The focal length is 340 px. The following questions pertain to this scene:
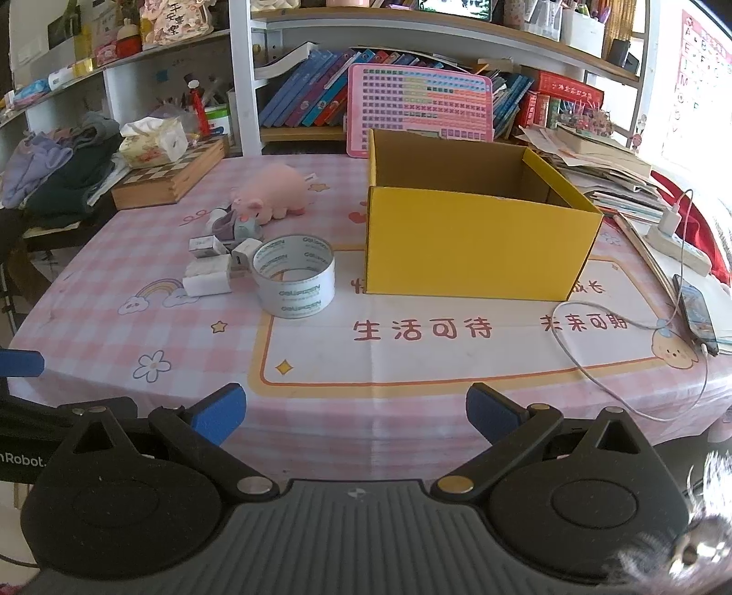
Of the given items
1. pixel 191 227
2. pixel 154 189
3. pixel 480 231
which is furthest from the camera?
pixel 154 189

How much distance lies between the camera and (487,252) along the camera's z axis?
313 mm

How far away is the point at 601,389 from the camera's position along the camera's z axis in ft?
0.86

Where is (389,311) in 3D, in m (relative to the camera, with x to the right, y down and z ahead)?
(0.036, 0.007, 0.339)

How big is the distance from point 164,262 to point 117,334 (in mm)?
130

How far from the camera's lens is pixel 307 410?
25.7 cm

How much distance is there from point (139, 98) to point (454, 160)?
934 millimetres

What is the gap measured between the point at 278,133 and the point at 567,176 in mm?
634

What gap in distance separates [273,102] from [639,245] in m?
0.83

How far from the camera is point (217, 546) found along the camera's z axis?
0.121 feet

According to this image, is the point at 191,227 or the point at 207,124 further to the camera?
the point at 207,124

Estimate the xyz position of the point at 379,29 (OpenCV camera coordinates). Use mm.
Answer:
(71, -722, 683)

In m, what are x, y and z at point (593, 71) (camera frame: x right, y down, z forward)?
(0.651, -0.630, 0.585)

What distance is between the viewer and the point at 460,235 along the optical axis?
0.30 metres

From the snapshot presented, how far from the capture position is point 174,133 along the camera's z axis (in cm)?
54.7

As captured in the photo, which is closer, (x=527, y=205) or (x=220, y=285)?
(x=527, y=205)

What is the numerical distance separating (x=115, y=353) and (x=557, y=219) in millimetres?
462

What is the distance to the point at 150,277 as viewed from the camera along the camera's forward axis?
378mm

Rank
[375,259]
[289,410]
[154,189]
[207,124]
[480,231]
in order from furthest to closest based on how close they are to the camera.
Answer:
[207,124] > [154,189] > [375,259] > [480,231] > [289,410]

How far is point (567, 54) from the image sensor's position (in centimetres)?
50.4

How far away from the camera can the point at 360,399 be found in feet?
0.87

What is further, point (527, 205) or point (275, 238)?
point (275, 238)

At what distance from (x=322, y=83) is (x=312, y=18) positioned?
173 millimetres
